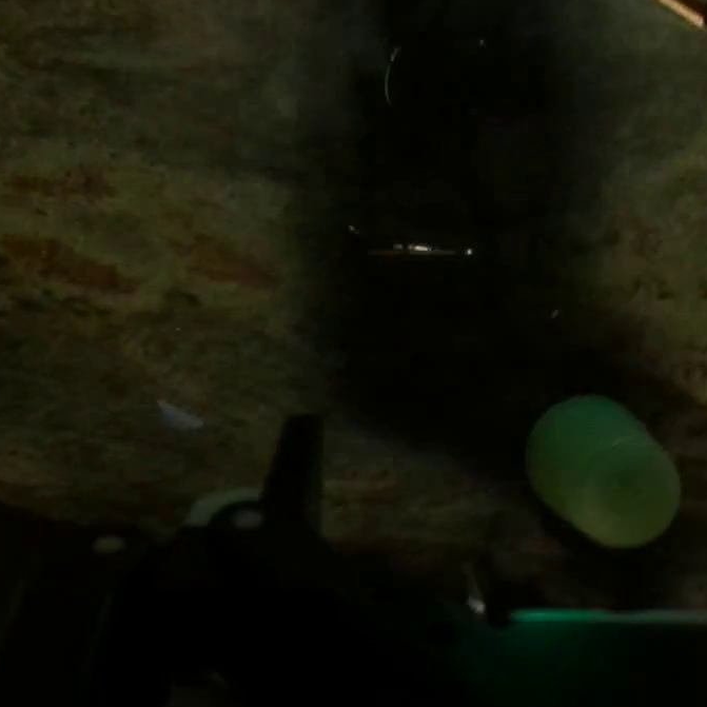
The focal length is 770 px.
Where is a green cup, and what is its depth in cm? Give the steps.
Pixel: (607, 474)
Edge pixels: (558, 517), (646, 429)
Size in pixels = √((646 - 558)² + (517 - 429)²) = 124 px
Real size ≈ 6.8 cm
Distance from the camera = focal length × real size / size in pixels = 770 × 6.8 / 124 = 42.2 cm
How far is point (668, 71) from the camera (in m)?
0.455
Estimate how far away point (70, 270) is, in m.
0.469
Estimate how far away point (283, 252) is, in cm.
46.7
